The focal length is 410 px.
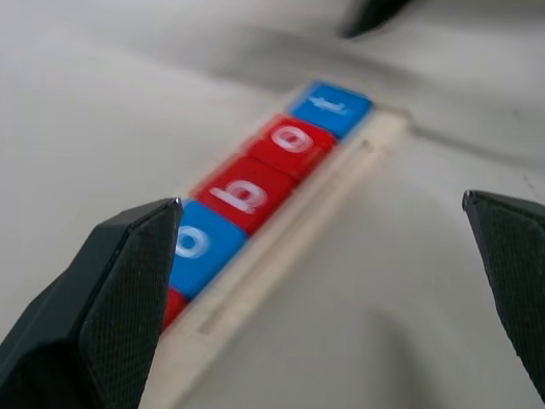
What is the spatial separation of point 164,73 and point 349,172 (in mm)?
133

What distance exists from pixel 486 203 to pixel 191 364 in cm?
9.2

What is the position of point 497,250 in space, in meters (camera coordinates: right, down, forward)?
(0.049, 0.010, 0.086)

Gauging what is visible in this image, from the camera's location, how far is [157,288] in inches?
3.40

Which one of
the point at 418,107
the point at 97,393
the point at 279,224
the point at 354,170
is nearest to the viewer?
the point at 97,393

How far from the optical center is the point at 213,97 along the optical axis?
0.726 ft

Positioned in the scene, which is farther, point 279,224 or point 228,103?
point 228,103

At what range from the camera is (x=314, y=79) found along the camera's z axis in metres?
0.223

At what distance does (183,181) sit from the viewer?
0.594ft

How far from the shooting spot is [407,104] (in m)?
0.202

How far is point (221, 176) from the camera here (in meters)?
0.169

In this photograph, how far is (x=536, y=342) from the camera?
0.241 ft

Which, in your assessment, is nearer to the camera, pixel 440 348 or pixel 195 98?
pixel 440 348

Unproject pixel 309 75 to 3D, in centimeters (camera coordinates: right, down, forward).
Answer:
(2.1, -7.2, 22.6)

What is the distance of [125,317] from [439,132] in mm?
164

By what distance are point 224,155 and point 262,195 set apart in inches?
1.55

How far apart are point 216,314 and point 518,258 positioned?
9.0cm

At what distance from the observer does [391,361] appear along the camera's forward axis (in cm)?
12.2

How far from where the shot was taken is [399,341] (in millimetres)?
125

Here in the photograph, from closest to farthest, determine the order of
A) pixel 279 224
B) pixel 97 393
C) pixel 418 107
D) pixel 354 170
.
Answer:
pixel 97 393, pixel 279 224, pixel 354 170, pixel 418 107

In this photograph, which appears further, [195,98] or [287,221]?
[195,98]

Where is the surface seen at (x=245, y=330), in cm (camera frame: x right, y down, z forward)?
(-0.8, 3.9, 13.0)
